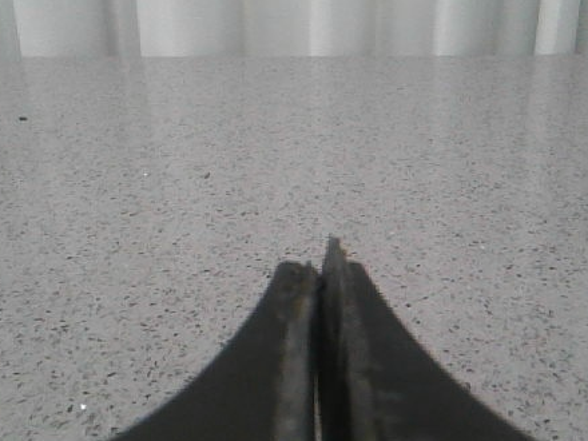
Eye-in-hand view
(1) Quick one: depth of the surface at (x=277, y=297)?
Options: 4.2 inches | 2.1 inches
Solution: 4.2 inches
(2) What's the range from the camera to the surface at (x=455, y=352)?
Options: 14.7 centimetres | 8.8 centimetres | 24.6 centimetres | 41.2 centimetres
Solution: 24.6 centimetres
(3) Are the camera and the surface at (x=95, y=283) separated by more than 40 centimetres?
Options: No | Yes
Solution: No
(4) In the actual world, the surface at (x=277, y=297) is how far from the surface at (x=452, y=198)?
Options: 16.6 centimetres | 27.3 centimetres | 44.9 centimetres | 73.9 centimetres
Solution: 27.3 centimetres
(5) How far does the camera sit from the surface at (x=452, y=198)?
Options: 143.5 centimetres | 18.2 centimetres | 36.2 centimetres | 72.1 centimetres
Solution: 36.2 centimetres
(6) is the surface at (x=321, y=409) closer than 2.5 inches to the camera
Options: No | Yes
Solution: No
